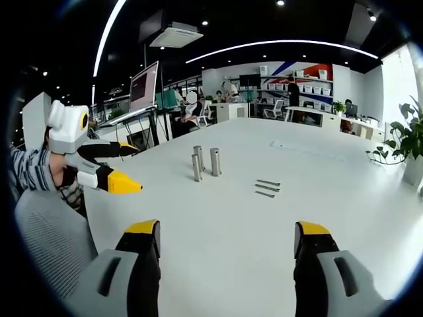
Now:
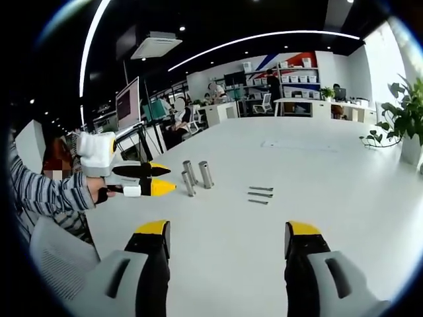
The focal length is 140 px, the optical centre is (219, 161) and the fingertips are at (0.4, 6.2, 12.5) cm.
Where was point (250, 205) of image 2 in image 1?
[257, 196]
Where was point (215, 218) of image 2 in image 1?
[221, 204]
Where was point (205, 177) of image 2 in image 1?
[214, 164]
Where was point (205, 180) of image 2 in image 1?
[213, 167]
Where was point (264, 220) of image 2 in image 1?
[270, 211]
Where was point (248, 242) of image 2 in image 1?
[253, 232]
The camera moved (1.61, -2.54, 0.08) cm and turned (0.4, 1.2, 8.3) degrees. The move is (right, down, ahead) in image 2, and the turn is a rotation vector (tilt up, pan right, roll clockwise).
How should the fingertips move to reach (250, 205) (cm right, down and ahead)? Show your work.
Same point in image 1: (257, 196)
Lens distortion: small
Corrected for the turn = (257, 196) rotated by (-0.4, -1.2, -8.3) degrees = (259, 191)
Shift in y = 191 - 205 = -14 px
Pixels from centre = 191 - 161 = 30 px
Depth = (focal length * move down - pixels from centre * move ahead) / shift = (140 * (-2.54) - 30 * 0.08) / (-14) = (-355.6 - 2.4) / (-14) = -358 / (-14) = 25.6 cm
Right of the camera ≈ 6.0 cm
Down from the camera ≈ 8.5 cm
From the fingertips = (right, down, depth) - fingertips = (6.0, 8.5, 25.6) - (0.4, 6.2, 12.5) = (5.6, 2.3, 13.1) cm
Between the fingers? no
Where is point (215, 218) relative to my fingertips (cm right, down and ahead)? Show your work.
Same point in image 1: (221, 204)
Lens distortion: too large to triangulate
Depth ≈ 23.9 cm
Right of the camera ≈ -0.7 cm
Down from the camera ≈ 10.3 cm
From the fingertips = (right, down, depth) - fingertips = (-0.7, 10.3, 23.9) - (0.4, 6.2, 12.5) = (-1.1, 4.1, 11.4) cm
Between the fingers? no
